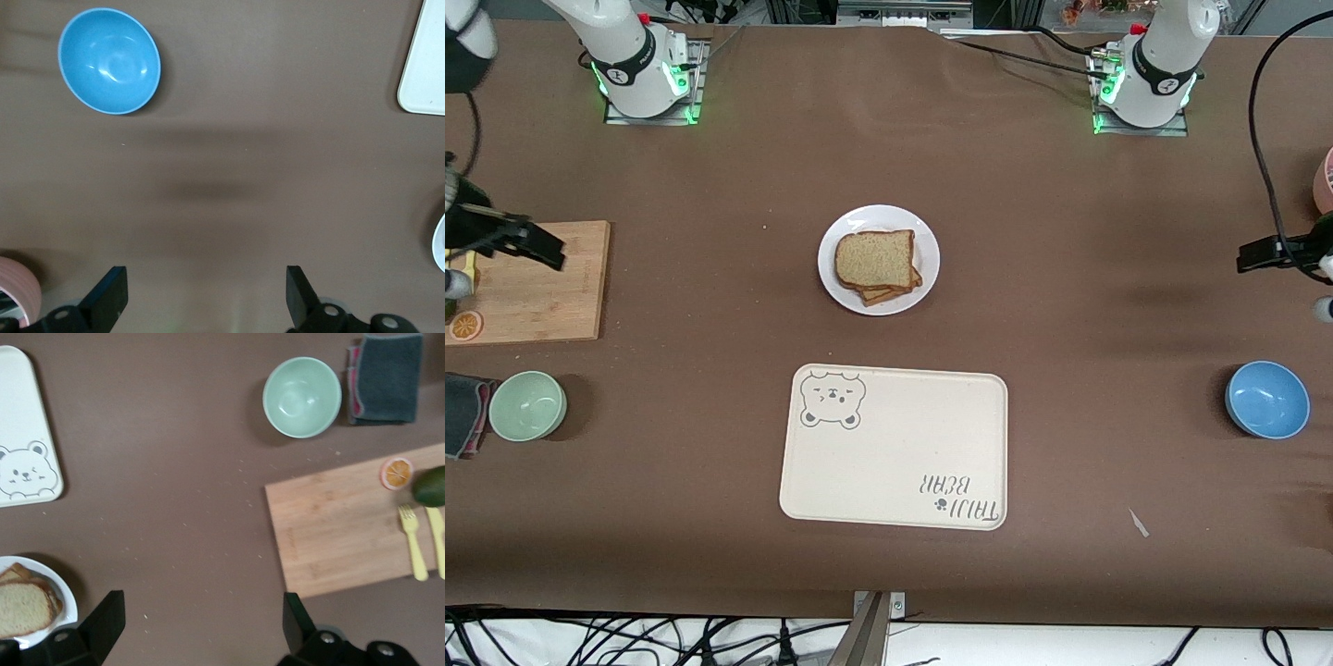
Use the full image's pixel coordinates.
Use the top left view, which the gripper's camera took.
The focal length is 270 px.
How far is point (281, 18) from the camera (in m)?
0.396
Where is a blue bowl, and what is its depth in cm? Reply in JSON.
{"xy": [109, 61], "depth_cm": 39.6}
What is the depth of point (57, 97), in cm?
42.1
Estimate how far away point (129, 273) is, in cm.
53.2
